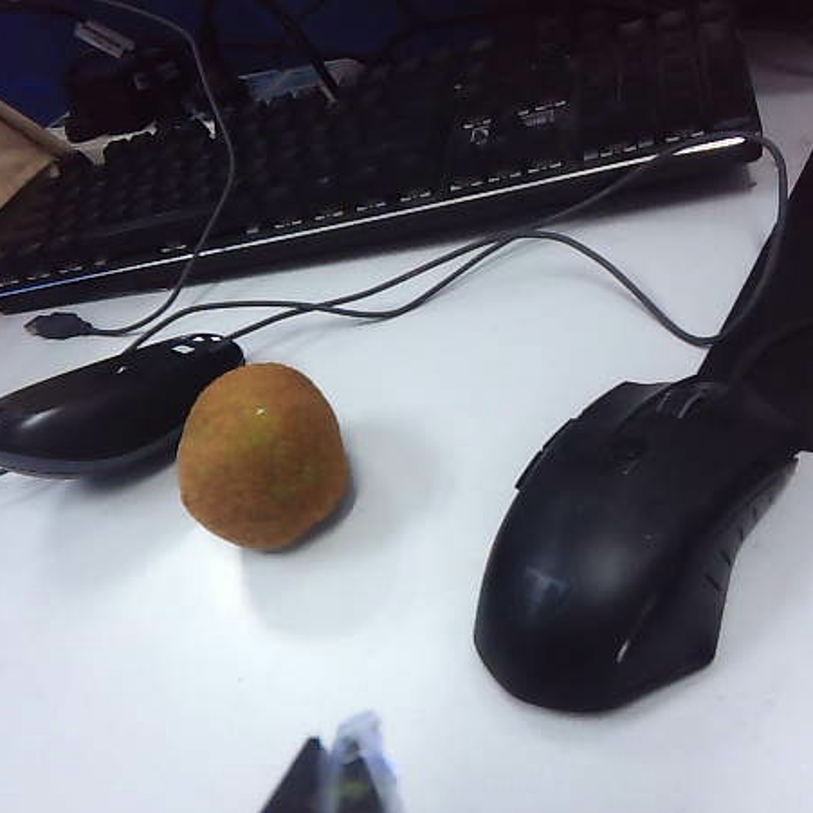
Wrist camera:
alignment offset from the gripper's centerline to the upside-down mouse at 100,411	11 cm to the left; 8 cm down
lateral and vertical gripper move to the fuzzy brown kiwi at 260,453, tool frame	4 cm to the left; 6 cm down
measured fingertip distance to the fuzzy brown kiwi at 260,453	17 cm
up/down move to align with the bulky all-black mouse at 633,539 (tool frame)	5 cm down
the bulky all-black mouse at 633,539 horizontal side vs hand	Right
